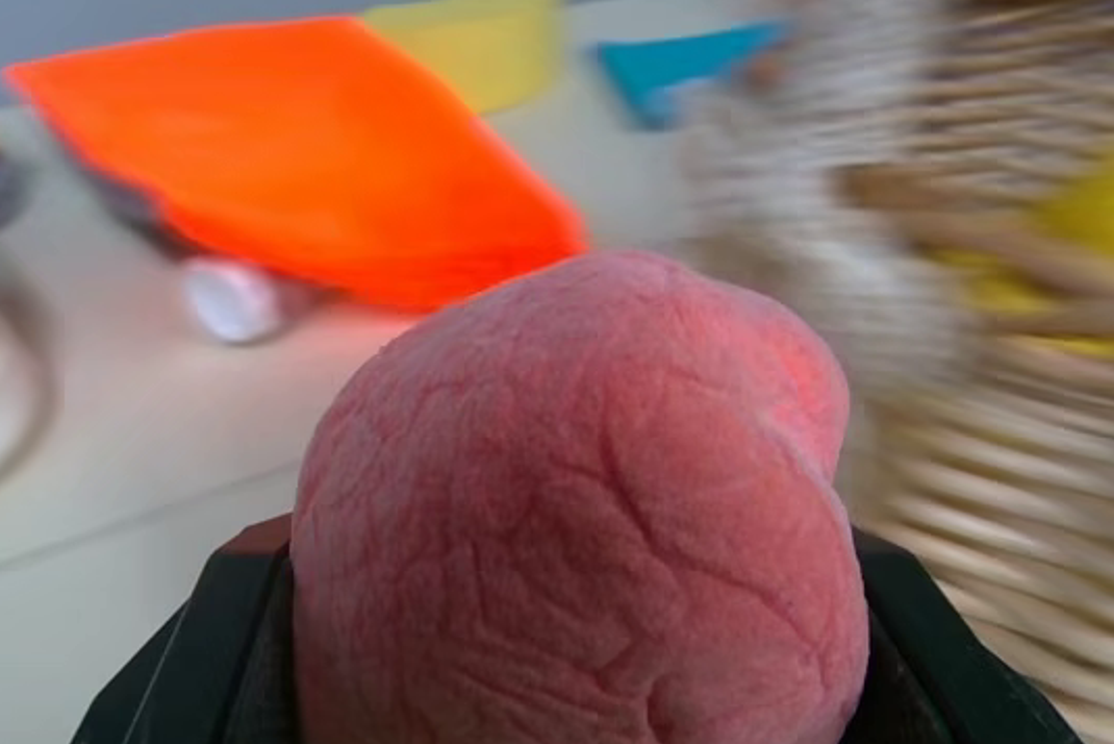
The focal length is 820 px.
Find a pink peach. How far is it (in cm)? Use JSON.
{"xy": [581, 597], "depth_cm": 6.0}
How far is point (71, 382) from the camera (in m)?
0.28
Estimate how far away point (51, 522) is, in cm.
22.7
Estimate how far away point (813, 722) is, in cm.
6.4
